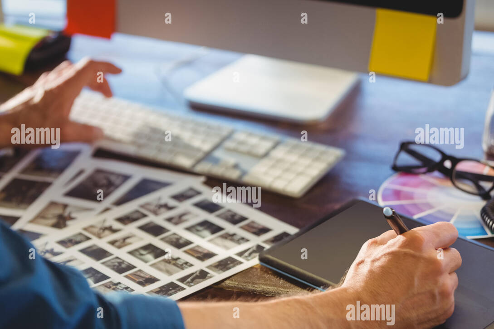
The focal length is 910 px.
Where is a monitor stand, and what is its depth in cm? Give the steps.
Position in the image: (273, 89)
Edges: (185, 89), (350, 89)
Size in pixels = 350 − 185 = 165 px
Actual size ≈ 22.3 cm
Depth = focal length × actual size ÷ size in pixels = 910 × 22.3 ÷ 165 = 123.0 cm
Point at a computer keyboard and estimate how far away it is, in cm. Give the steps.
Position in the image: (207, 144)
Edges: (72, 113), (325, 172)
Size in pixels = √((325 − 72)² + (172 − 113)²) = 260 px
Actual size ≈ 31.2 cm
Depth = focal length × actual size ÷ size in pixels = 910 × 31.2 ÷ 260 = 109.2 cm
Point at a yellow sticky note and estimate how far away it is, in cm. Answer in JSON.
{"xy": [8, 48], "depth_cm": 131.4}
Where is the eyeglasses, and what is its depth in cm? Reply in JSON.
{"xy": [449, 168], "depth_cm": 105.0}
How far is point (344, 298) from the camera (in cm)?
84.6
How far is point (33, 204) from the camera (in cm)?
101.4
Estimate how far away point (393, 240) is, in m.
0.878
